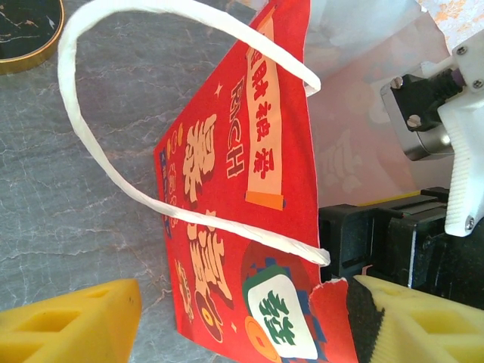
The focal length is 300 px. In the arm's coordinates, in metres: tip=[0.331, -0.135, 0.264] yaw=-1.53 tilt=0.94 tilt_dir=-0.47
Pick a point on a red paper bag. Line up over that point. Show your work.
Red paper bag: at (255, 289)
Where the gripper would land: (106, 286)
Error right in the picture ~ 0.033 m
Error up in the picture ~ 0.001 m
Picture right, in the arm's axes = (cos(yaw), sin(yaw)) = (cos(-1.53), sin(-1.53)) = (0.041, -0.999)
Picture up, in the arm's axes = (-sin(yaw), cos(yaw)) = (0.999, 0.041)
Move = error right * picture right + error up * picture up = 0.033 * (0.041, -0.999) + 0.001 * (0.999, 0.041) = (0.002, -0.033) m
New position = tip + move = (0.331, -0.135) + (0.002, -0.033) = (0.333, -0.168) m
Length of the move = sqrt(0.002**2 + (-0.033)**2) = 0.033 m
Lined up before the move (within 0.02 m)? 0.033 >= 0.02, so no
